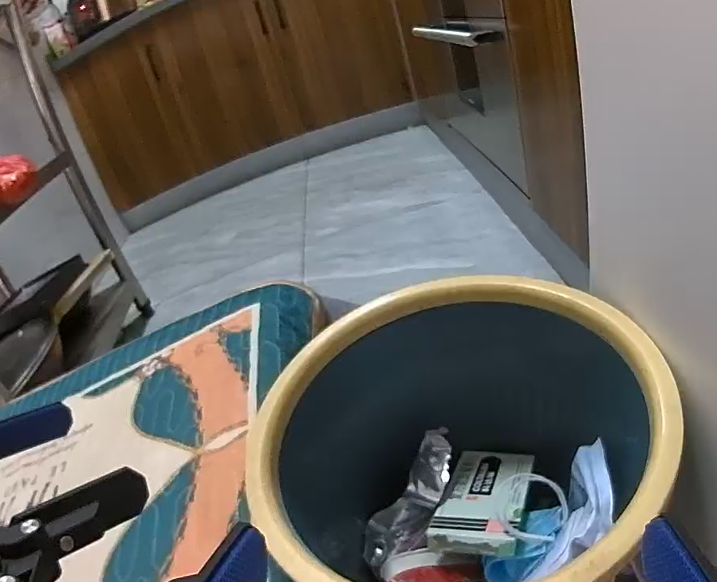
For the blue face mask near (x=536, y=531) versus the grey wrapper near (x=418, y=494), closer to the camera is the blue face mask.
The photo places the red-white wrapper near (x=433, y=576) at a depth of 0.327 m.
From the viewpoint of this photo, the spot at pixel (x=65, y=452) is 0.424 m away.
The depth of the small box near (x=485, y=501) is 0.360 m.
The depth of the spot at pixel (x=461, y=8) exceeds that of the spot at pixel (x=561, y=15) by 0.351 m.
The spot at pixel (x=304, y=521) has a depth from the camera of 0.279 m.
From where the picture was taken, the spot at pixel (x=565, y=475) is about 0.379 m away.
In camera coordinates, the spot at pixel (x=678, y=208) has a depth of 0.202 m.
